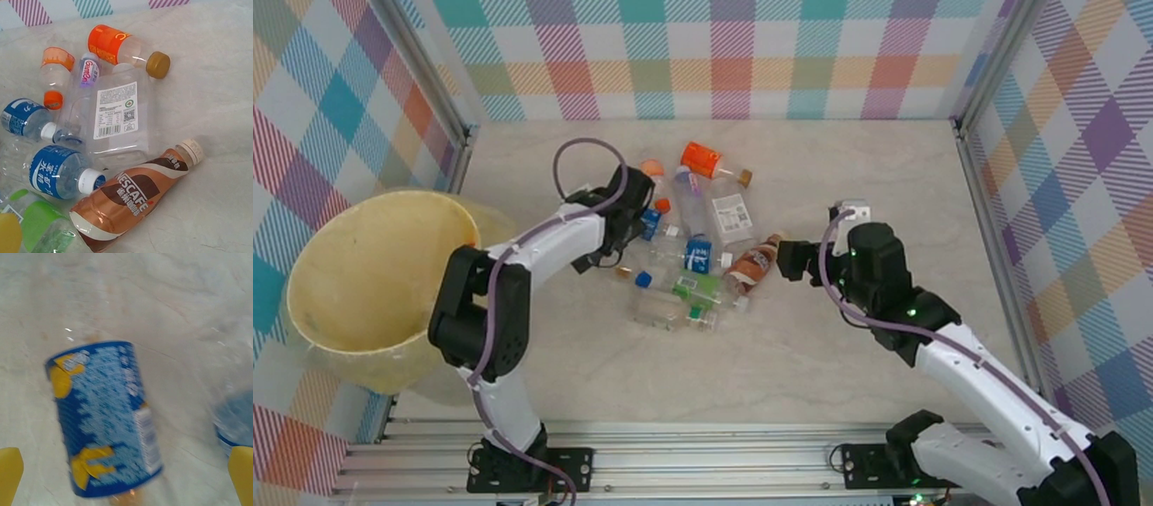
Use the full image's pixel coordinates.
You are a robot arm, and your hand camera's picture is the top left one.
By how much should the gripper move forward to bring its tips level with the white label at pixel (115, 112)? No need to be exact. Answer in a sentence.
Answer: In the gripper's forward direction, the gap from the tips to the white label at pixel (115, 112) measures 9 inches.
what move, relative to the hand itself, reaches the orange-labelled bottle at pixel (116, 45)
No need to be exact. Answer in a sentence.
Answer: The end effector reaches the orange-labelled bottle at pixel (116, 45) with its fingertips after moving 2 inches to the left, 1 inch up and 14 inches forward.
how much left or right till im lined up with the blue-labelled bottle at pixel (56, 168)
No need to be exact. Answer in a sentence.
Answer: The TCP must translate sideways to align with the blue-labelled bottle at pixel (56, 168), by 4 inches to the left.
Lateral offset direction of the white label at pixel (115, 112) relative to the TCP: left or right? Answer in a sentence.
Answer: Horizontally, the white label at pixel (115, 112) is offset from the gripper to the left.
